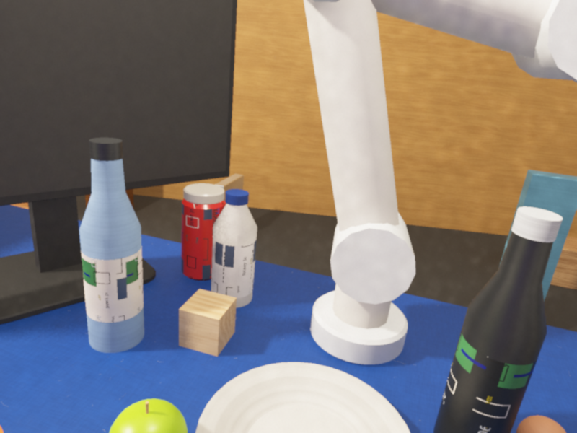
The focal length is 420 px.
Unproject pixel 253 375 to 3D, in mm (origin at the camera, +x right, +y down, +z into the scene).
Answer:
(-35, 161, 425)

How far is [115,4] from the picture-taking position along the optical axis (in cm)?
53.7

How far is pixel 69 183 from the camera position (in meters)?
0.569

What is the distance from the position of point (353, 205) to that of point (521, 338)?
0.647 feet

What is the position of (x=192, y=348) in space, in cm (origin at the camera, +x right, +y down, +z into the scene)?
(-11.0, 15.2, 48.3)

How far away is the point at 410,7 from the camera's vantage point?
0.387 metres

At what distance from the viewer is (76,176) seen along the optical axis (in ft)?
1.875

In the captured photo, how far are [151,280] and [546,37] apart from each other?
1.805ft

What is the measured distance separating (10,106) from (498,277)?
0.552m

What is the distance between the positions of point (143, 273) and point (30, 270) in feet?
0.506

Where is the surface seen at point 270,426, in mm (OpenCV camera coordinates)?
(-17, 194, 388)

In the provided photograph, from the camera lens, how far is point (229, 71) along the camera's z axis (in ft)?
2.226

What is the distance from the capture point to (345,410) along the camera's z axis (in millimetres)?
410

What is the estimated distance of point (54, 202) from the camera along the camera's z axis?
1.880 feet

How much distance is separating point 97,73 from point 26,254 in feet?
0.978

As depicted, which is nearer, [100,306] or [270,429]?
[270,429]

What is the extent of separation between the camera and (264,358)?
48.2 cm

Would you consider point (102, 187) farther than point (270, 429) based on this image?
Yes

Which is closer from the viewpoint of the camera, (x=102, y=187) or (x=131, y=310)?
(x=102, y=187)

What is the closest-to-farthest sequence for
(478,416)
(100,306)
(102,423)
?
(478,416), (102,423), (100,306)

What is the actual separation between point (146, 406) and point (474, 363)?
0.866ft

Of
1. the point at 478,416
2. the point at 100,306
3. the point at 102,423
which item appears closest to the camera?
the point at 478,416

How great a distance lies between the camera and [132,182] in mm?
628
